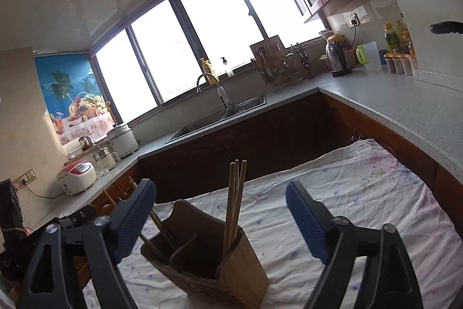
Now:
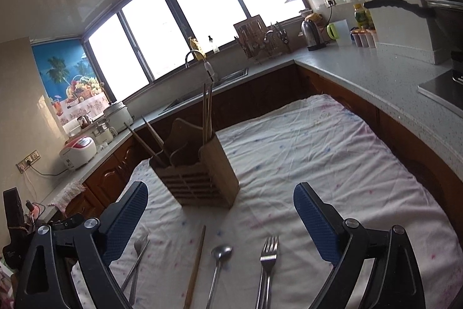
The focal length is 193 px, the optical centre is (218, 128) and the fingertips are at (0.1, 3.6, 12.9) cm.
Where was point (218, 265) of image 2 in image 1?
out of view
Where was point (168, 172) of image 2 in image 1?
[168, 271]
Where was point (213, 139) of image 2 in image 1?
[239, 243]
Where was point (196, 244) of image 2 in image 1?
out of view
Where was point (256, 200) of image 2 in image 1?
[293, 308]
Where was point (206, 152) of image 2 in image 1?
[229, 269]
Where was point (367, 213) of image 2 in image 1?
out of view
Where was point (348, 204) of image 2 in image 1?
out of view
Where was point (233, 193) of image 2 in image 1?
[259, 297]
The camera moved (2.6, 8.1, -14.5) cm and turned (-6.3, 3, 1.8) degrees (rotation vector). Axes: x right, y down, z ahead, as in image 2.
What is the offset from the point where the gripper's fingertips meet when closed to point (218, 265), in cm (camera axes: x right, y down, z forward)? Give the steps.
Match in image 1: out of view, so can't triangulate
Estimated depth: about 22.8 cm
Right of the camera: about 0.0 cm
Down from the camera: about 19.8 cm
Offset = (right, down, depth) - fingertips = (0.0, 19.8, 22.8) - (0.1, 3.6, 12.9) = (-0.1, 16.2, 9.9) cm
Would closing now pinch that exact spot? no
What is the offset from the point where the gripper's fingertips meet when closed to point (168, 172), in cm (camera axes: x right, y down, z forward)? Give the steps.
Match in image 1: (168, 271)
Lens distortion: too large to triangulate
Estimated depth: about 35.7 cm
Right of the camera: about -9.8 cm
Down from the camera: about 8.5 cm
Offset = (right, down, depth) - fingertips = (-9.8, 8.5, 35.7) - (0.1, 3.6, 12.9) = (-9.9, 4.9, 22.8) cm
Would closing now pinch that exact spot? no
